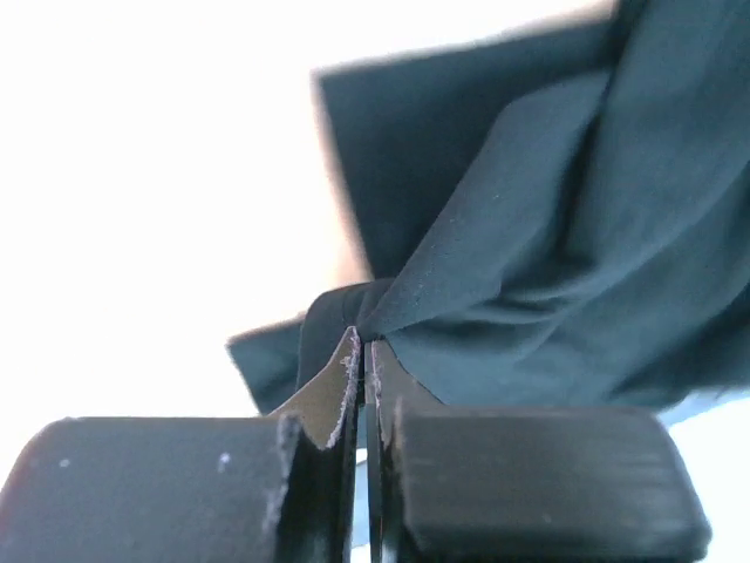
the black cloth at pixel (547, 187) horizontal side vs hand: right
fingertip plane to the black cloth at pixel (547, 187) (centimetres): 9.0
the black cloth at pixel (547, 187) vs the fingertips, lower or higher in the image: higher
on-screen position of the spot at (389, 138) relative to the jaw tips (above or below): above
